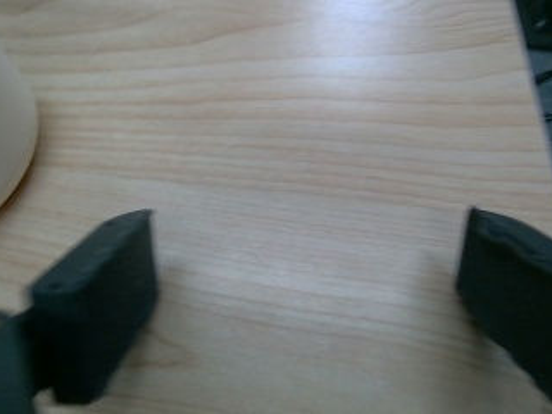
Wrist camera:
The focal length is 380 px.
Query: Estimate how far from the lens the surface at (x=330, y=142) is.
(1) 22.3 centimeters
(2) 12.5 centimeters
Result: (2)
Query: how far is the surface at (x=432, y=375) from the surface at (x=338, y=273) in real life
(1) 3.3 centimeters
(2) 5.0 centimeters
Result: (1)
Query: Compare the depth of the surface at (x=19, y=80) and the surface at (x=221, y=40). Which is farther?
(1) the surface at (x=19, y=80)
(2) the surface at (x=221, y=40)
Result: (2)
Query: If you measured straight from the surface at (x=19, y=80) to the surface at (x=252, y=175) with a ruler, what would you get?
(1) 31.5 centimeters
(2) 7.4 centimeters
(3) 3.6 centimeters
(4) 15.3 centimeters
Result: (2)
Query: Does the camera see the surface at (x=432, y=375) from a shorter distance than the surface at (x=252, y=175)?
(1) Yes
(2) No
Result: (1)
Query: Distance, the surface at (x=330, y=142) to the surface at (x=416, y=385)?
(1) 7.5 centimeters
(2) 14.1 centimeters
Result: (1)
Query: How far does the camera sit from the surface at (x=338, y=273)?
(1) 19.9 centimeters
(2) 38.1 centimeters
(3) 73.0 centimeters
(4) 10.4 centimeters
Result: (4)
Query: Depth estimate for the surface at (x=416, y=385), please.
(1) 9.0 centimeters
(2) 17.6 centimeters
Result: (1)
